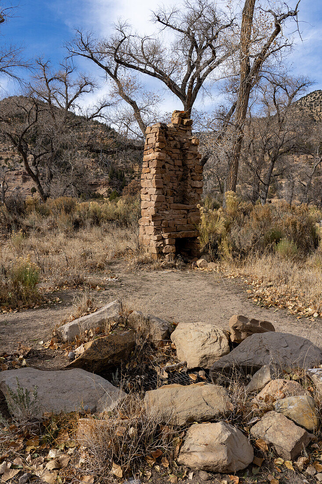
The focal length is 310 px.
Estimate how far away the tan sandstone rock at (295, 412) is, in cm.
245.9
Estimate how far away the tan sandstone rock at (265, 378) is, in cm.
293.2
